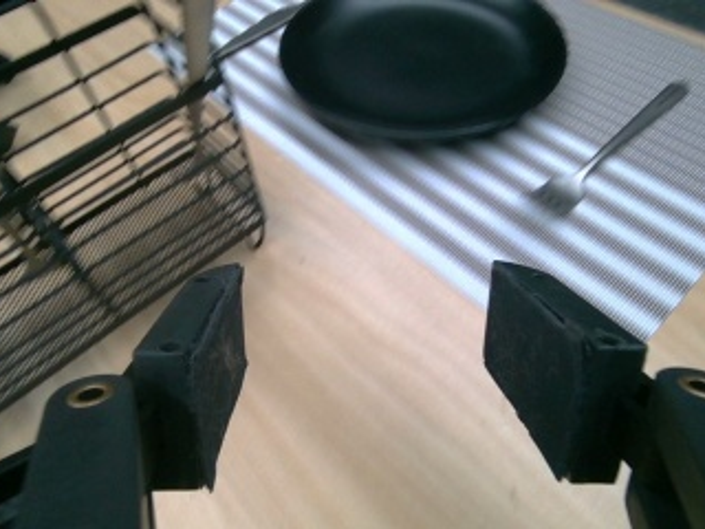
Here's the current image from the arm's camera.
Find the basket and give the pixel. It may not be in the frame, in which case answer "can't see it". (27, 199)
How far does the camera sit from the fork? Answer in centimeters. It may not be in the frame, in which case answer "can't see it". 32.4
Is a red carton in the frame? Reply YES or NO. NO
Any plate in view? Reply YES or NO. YES
